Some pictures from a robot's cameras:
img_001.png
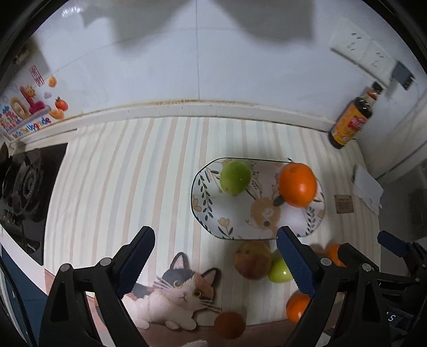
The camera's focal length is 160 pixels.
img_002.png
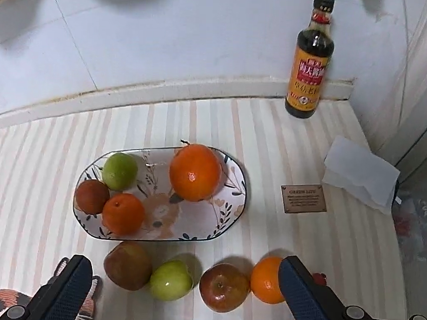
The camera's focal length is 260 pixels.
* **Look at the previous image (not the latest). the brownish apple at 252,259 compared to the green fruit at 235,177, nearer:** brownish apple
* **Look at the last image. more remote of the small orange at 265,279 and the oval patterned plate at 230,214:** oval patterned plate
